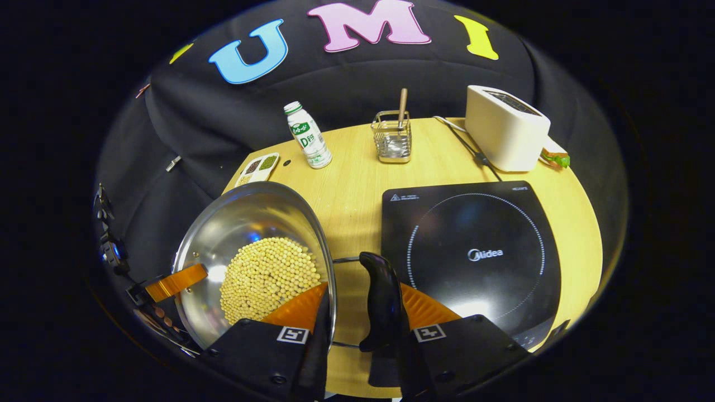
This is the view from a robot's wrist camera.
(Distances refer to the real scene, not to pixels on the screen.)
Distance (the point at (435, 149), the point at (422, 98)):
0.327 meters
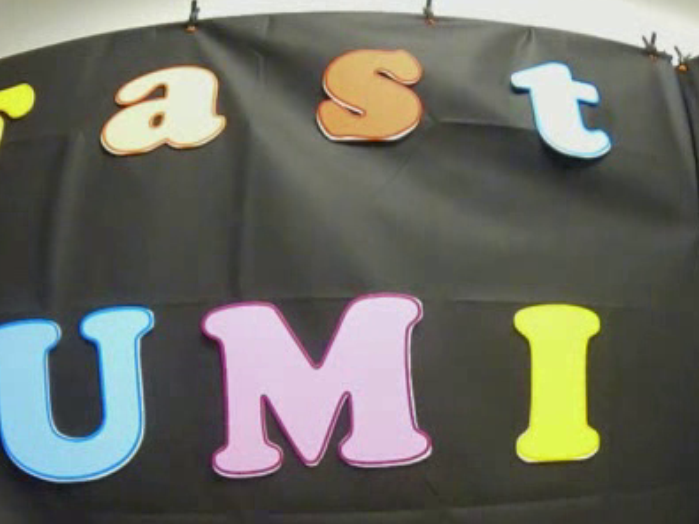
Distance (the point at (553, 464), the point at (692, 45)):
1.448 meters
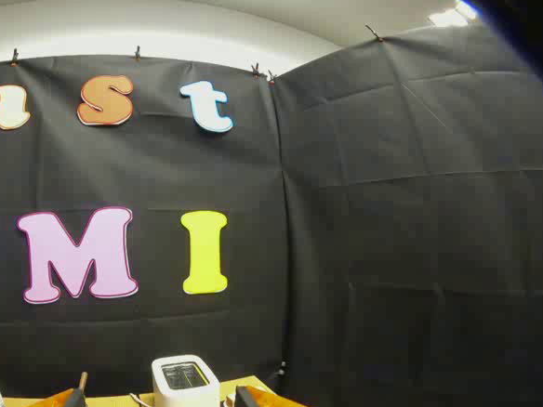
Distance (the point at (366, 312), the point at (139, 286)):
0.778 meters
